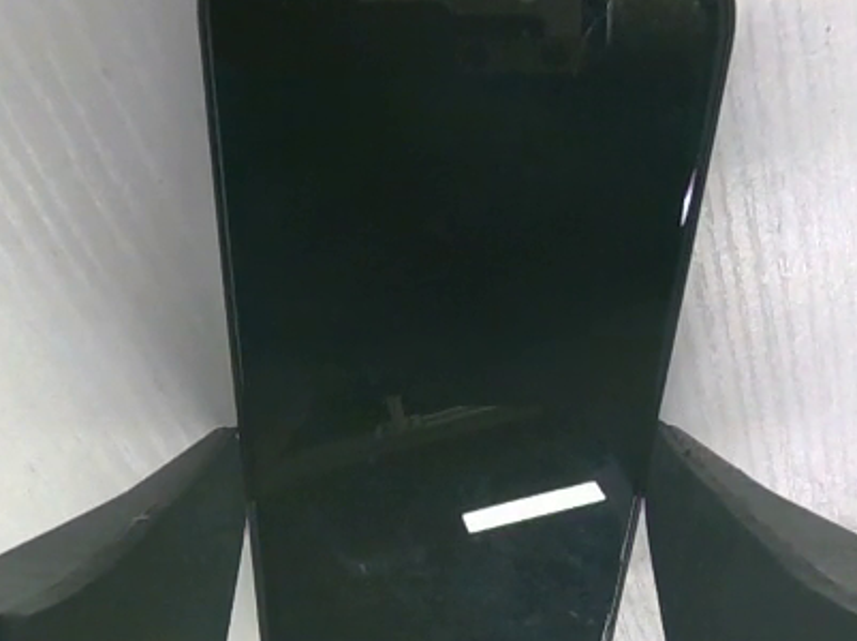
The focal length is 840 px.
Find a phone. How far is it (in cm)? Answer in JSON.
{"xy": [464, 112], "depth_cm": 11.9}
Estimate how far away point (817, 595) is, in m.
0.077
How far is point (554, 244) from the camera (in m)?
0.128
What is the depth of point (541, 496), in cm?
15.0
